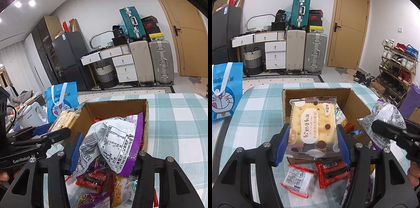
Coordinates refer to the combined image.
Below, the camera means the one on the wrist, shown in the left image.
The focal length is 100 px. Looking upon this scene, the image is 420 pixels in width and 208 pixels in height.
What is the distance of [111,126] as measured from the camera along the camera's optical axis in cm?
9.7

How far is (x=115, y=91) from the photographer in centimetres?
171.7

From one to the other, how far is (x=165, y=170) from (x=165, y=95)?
0.424 meters

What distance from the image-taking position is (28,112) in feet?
1.500

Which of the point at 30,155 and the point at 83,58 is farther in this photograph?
the point at 83,58

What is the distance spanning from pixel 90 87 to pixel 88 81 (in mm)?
142

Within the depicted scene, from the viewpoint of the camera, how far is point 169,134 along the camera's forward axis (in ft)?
0.743

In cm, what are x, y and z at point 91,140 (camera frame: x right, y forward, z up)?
(-1.4, 10.1, -4.0)

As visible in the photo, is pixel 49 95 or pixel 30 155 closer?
pixel 30 155

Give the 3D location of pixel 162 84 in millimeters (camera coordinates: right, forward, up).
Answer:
(976, 1422, 335)

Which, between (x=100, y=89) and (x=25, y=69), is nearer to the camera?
(x=100, y=89)

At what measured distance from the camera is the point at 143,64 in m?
1.396

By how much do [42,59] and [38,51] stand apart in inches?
11.48

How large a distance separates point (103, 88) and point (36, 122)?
5.122 ft

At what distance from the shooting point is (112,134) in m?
0.091

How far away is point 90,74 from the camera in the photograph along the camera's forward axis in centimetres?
209.2

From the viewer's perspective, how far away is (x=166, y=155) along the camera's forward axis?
180 millimetres
